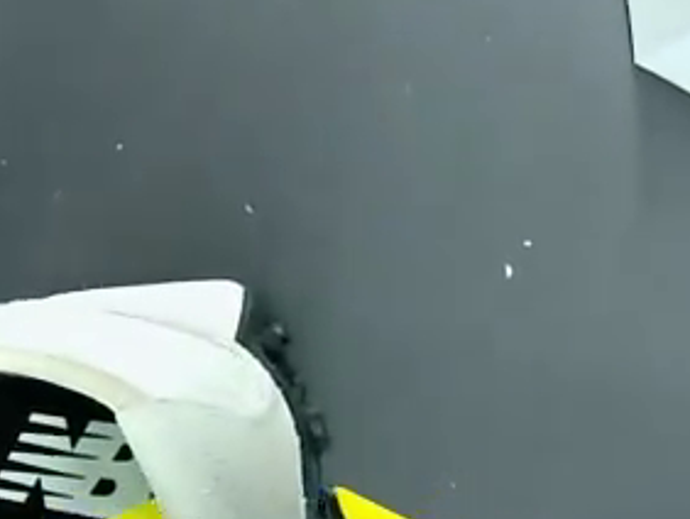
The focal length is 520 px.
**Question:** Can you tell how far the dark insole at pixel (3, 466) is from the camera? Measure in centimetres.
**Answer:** The depth is 12.1 centimetres.

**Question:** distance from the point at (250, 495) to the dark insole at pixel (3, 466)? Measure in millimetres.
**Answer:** 92 millimetres or so.

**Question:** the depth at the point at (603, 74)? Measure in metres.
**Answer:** Depth: 0.209 metres.

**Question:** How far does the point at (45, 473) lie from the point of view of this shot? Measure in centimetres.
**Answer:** Approximately 12.3 centimetres.

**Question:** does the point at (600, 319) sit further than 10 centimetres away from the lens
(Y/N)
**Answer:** Y.

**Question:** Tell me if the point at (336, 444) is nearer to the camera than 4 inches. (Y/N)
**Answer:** N.

